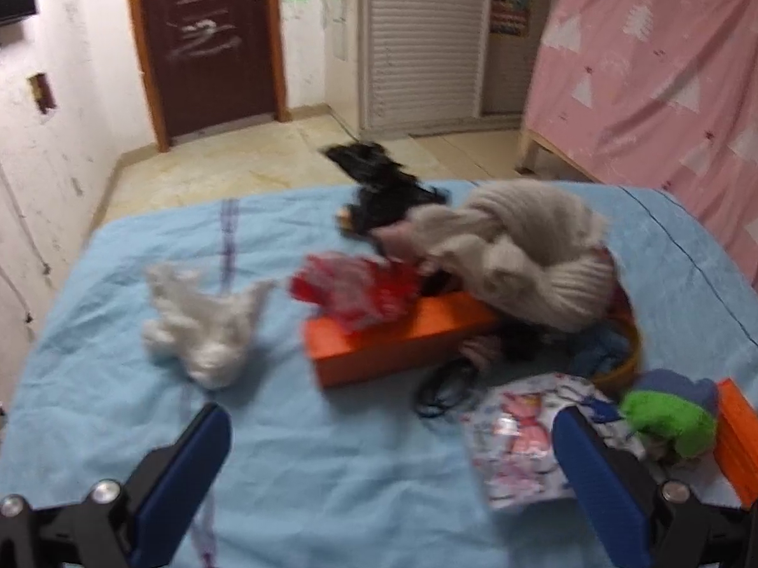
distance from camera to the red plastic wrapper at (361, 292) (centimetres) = 17.0
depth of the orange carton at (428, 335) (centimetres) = 17.7
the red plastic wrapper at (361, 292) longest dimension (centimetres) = 6.4
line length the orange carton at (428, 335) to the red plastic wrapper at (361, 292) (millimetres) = 36
